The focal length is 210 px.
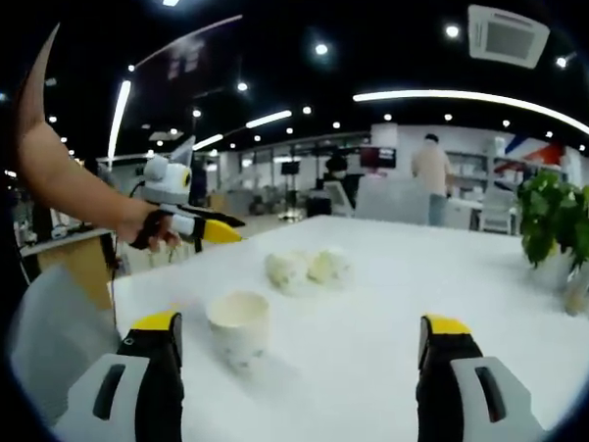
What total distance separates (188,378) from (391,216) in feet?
3.848

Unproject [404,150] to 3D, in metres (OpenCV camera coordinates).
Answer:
(2.775, -1.811, 4.540)

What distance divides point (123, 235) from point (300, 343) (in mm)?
320

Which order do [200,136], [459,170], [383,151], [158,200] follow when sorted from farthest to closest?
[200,136], [459,170], [383,151], [158,200]

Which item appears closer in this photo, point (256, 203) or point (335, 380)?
point (335, 380)

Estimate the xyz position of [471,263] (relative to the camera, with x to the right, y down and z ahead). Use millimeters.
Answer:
(545, 126, 456)

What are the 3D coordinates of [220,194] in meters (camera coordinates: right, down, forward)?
(-1.966, -0.714, 5.299)

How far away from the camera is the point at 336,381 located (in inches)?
7.51

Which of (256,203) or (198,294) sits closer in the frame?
(198,294)

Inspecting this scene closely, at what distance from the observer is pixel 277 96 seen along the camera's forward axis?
371.5cm

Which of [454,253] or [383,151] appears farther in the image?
[383,151]

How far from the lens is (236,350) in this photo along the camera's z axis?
18.8cm

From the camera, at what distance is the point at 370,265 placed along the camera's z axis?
1.778 ft

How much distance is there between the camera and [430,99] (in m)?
3.311

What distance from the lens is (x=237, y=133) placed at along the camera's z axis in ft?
18.406

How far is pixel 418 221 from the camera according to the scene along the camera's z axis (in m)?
0.989

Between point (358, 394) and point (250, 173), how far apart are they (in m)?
6.057

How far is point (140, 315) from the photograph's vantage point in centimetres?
29.7

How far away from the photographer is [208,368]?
208 mm

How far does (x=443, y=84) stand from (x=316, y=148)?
4017mm

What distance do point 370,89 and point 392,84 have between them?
0.448 metres

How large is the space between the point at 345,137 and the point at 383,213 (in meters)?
5.025

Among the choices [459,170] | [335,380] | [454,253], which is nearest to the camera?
[335,380]
